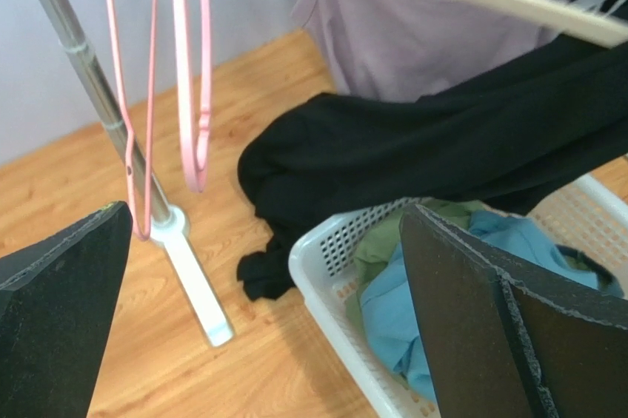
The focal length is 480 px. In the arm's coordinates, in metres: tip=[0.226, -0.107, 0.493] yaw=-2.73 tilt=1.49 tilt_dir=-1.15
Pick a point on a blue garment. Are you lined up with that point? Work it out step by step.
Blue garment: at (513, 234)
Spot straight below the gripper: (329, 417)
Offset right in the image ≈ 0.194 m
Offset up in the image ≈ 0.138 m
Image right, in the arm's axes = (cos(yaw), sin(yaw)) = (cos(-2.73), sin(-2.73)) = (-0.916, -0.400)
Image up, in the arm's axes = (-sin(yaw), cos(yaw)) = (0.400, -0.916)
Move = offset right * image right + offset up * image up = 0.194 * (-0.916, -0.400) + 0.138 * (0.400, -0.916) = (-0.123, -0.204) m
New position = tip + move = (0.226, -0.107) + (-0.123, -0.204) = (0.103, -0.311) m
Distance to move = sqrt((-0.123)^2 + (-0.204)^2) = 0.238 m
Lined up (within 0.02 m)? 0.238 >= 0.02, so no
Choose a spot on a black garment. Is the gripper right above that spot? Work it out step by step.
Black garment: at (493, 141)
Spot straight below the gripper: (329, 417)
Offset right in the image ≈ 0.162 m
Offset up in the image ≈ 0.177 m
Image right, in the arm's axes = (cos(yaw), sin(yaw)) = (cos(-2.73), sin(-2.73)) = (-0.916, -0.400)
Image up, in the arm's axes = (-sin(yaw), cos(yaw)) = (0.400, -0.916)
Move = offset right * image right + offset up * image up = 0.162 * (-0.916, -0.400) + 0.177 * (0.400, -0.916) = (-0.078, -0.227) m
New position = tip + move = (0.226, -0.107) + (-0.078, -0.227) = (0.148, -0.334) m
Distance to move = sqrt((-0.078)^2 + (-0.227)^2) = 0.240 m
Lined up (within 0.02 m)? 0.240 >= 0.02, so no
